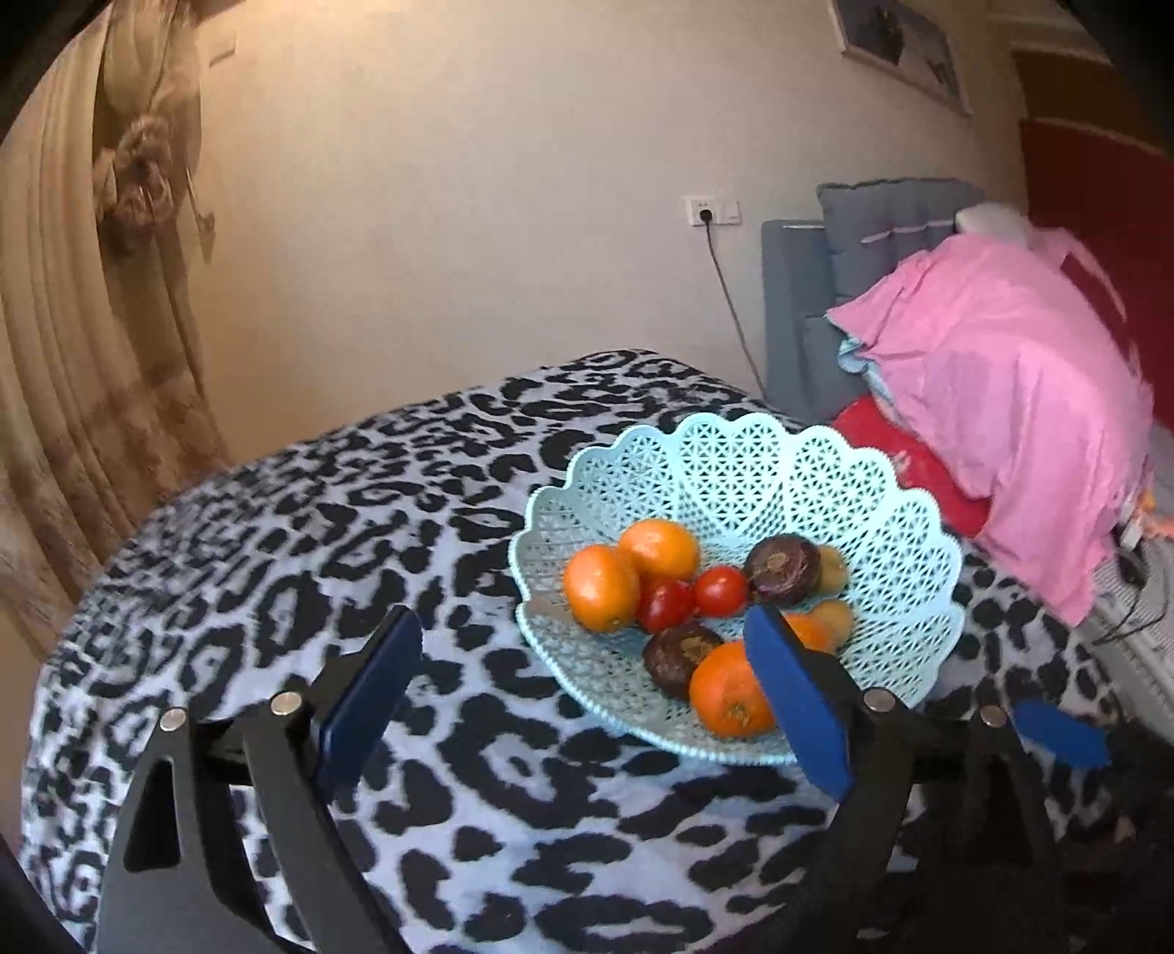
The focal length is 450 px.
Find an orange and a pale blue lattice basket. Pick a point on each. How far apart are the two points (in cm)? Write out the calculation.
Orange: pixel (601, 581), depth ≈ 19.4 cm
Pale blue lattice basket: pixel (739, 481), depth ≈ 28.0 cm
Difference across the image ≈ 10.3 cm
Depth difference = 28.0 - 19.4 = 8.6 cm
Straight-line distance = sqrt(difference across the image^2 + depth difference^2) = sqrt(10.3^2 + 8.6^2) = 13.4 cm
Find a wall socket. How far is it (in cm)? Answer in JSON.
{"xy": [727, 213], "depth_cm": 112.1}
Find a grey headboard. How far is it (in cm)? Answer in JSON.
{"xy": [817, 266], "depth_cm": 112.3}
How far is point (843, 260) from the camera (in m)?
1.059
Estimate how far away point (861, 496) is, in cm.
23.1
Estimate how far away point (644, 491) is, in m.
0.277
